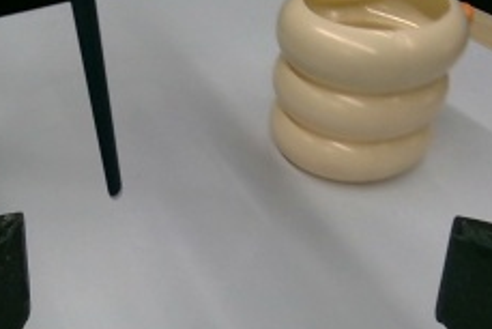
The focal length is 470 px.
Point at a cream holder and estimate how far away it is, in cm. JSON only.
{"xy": [385, 44], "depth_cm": 23.0}
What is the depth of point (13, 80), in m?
0.41
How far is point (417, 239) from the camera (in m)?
0.26
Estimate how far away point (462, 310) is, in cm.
8.4
